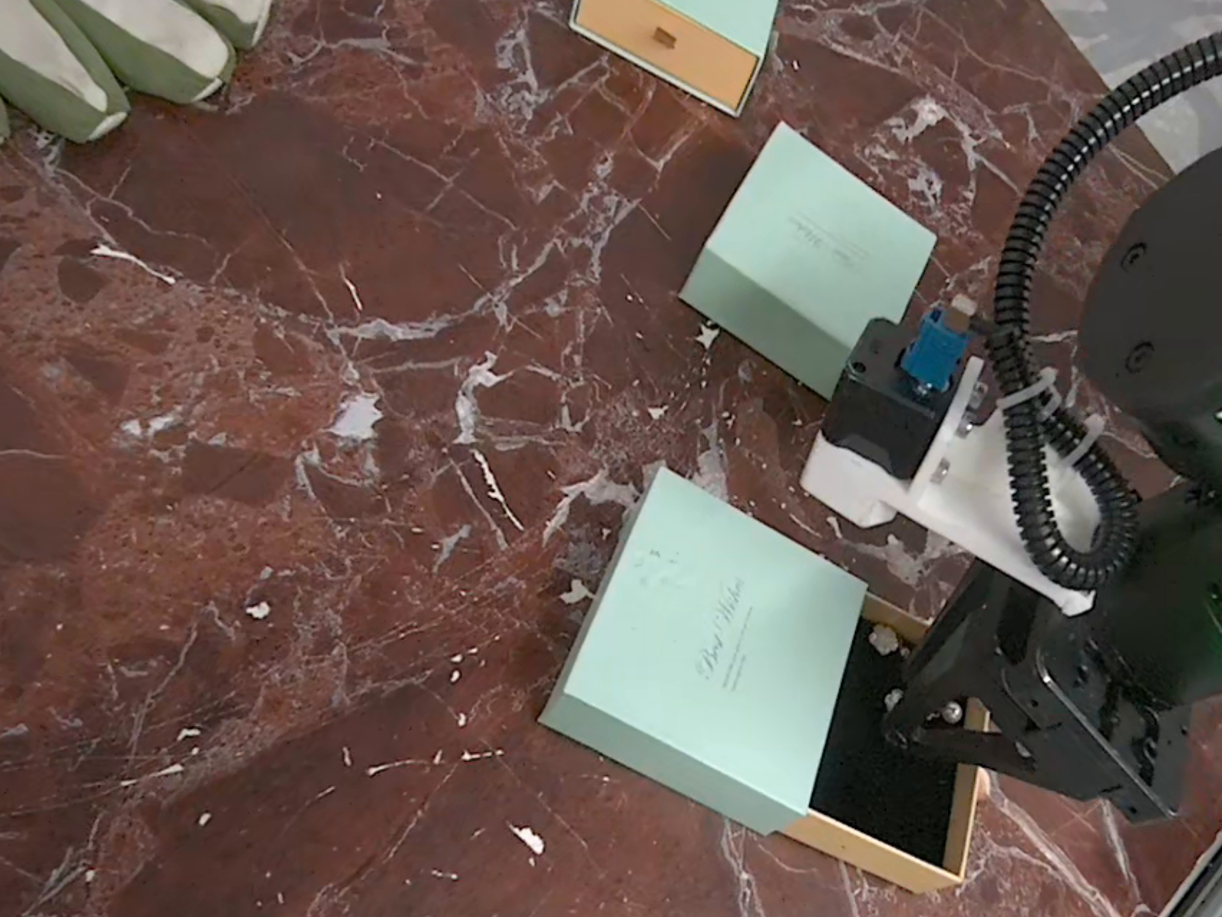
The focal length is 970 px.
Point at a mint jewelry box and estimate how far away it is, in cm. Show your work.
Position in the image: (737, 660)
Edge pixels: (599, 594), (982, 786)
Size in the image = √((982 - 599)² + (786 - 594)²) = 428 px
True size ≈ 16.2 cm
Depth = focal length · true size / size in the image = 970 · 16.2 / 428 = 36.7 cm
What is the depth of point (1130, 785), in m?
0.273
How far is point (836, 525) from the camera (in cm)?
42.8
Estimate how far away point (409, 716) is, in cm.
32.5
